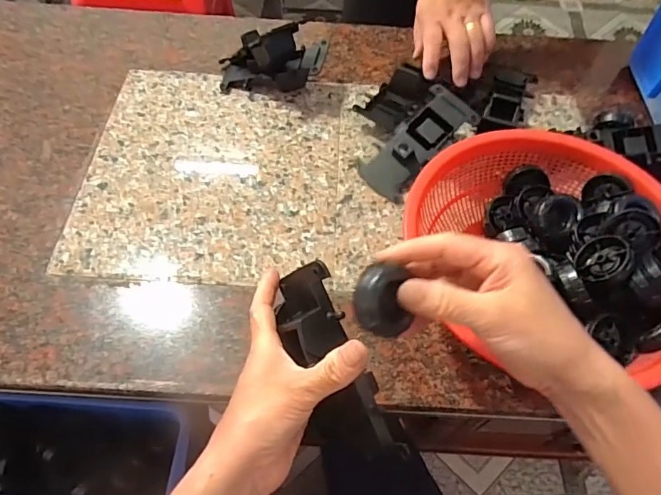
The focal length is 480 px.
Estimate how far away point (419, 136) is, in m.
0.566
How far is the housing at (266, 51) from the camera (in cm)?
63.6
